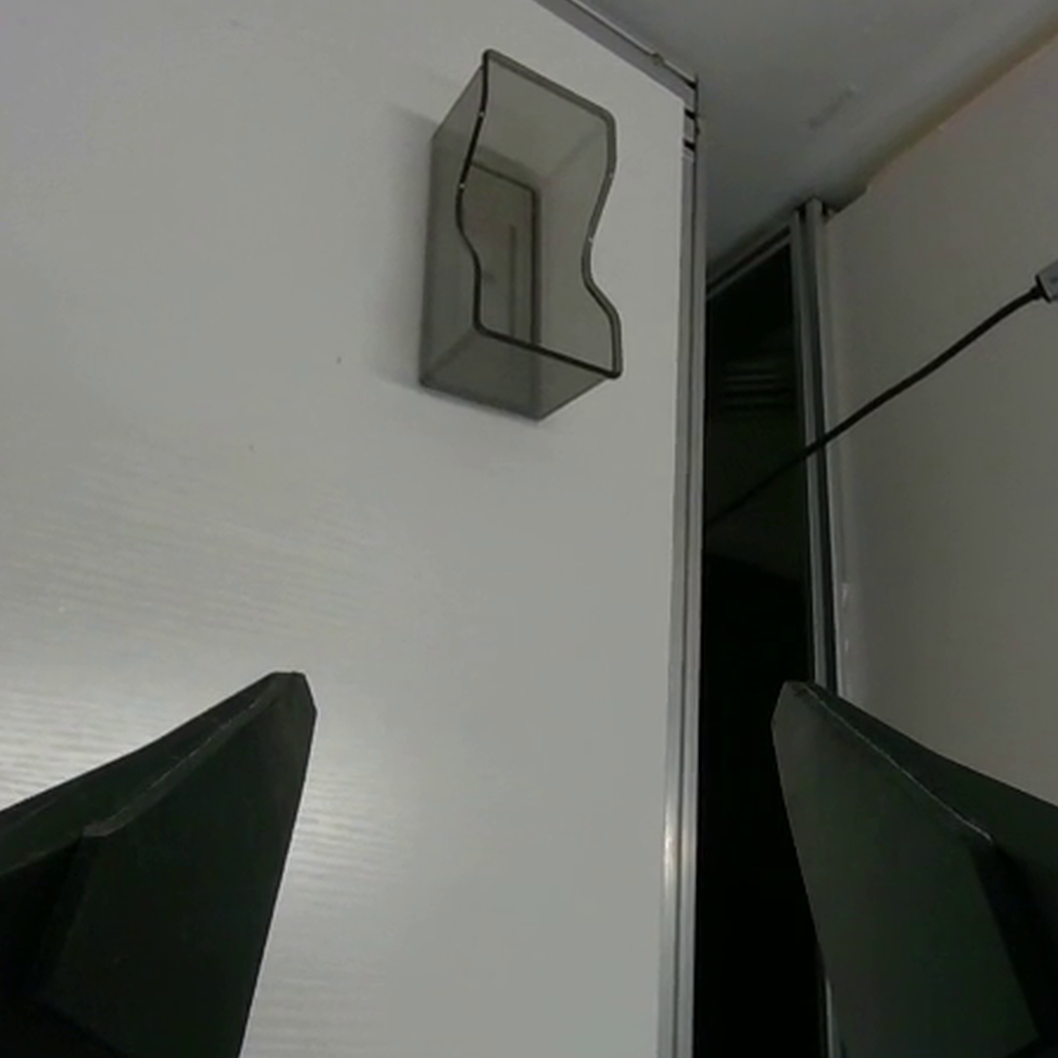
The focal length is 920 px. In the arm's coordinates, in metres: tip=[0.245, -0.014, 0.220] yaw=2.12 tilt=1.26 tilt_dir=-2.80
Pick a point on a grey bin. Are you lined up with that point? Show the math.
Grey bin: at (531, 234)
Where the gripper would land, going straight down: (194, 803)
Error right in the picture ≈ 0.146 m
Error up in the picture ≈ 0.316 m
Picture right, in the arm's axes = (cos(yaw), sin(yaw)) = (cos(2.12), sin(2.12)) = (-0.522, 0.853)
Picture up, in the arm's axes = (-sin(yaw), cos(yaw)) = (-0.853, -0.522)
Move = error right × picture right + error up × picture up = 0.146 × (-0.522, 0.853) + 0.316 × (-0.853, -0.522) = (-0.346, -0.040) m
New position = tip + move = (0.245, -0.014) + (-0.346, -0.040) = (-0.101, -0.054) m
Distance to move = √((-0.346)² + (-0.040)²) = 0.348 m
Lined up (within 0.02 m)? 0.348 ≥ 0.02, so no
